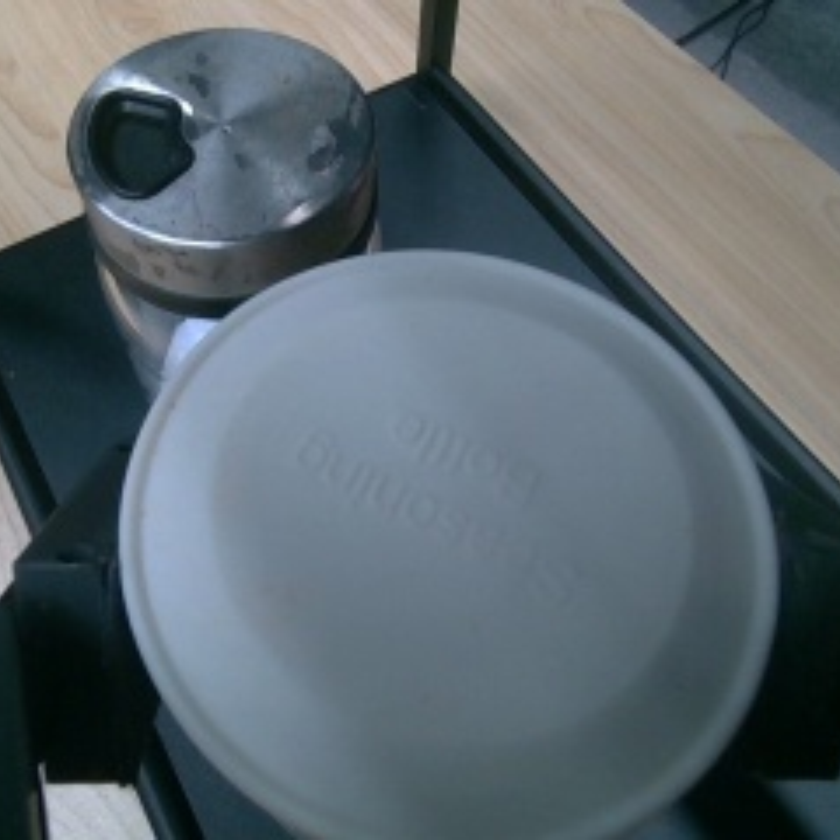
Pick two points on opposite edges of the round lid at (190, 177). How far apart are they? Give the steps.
Physical size ~ 5.1 cm
Edge pixels: (90, 211), (369, 118)
Size in pixels = sqrt((369 - 90)**2 + (211 - 118)**2) = 294 px
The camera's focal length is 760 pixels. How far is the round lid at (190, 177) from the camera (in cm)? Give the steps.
Distance = focal length * physical size / size in pixels = 760 * 5.1 / 294 = 13.2 cm
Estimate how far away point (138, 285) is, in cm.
13.7
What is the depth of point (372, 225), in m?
0.14
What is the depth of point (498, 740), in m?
0.05
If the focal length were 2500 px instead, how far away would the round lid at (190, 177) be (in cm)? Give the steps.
Distance = focal length * physical size / size in pixels = 2500 * 5.1 / 294 = 43.4 cm
